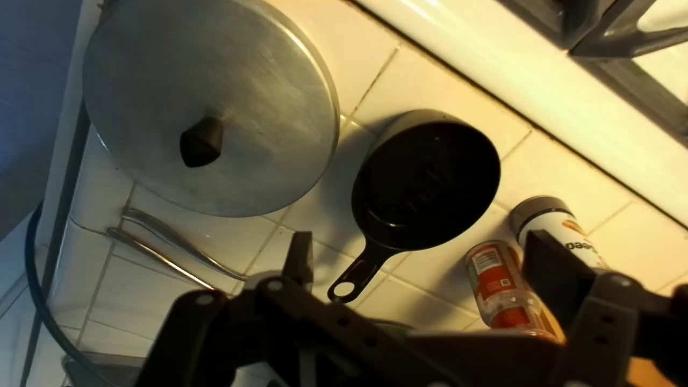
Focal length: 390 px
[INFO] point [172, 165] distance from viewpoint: 0.265 meters
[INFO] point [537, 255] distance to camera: 0.148 meters
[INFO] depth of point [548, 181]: 0.300 meters
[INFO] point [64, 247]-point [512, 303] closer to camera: point [512, 303]
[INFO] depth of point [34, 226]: 0.454 meters
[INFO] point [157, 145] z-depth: 0.256 meters
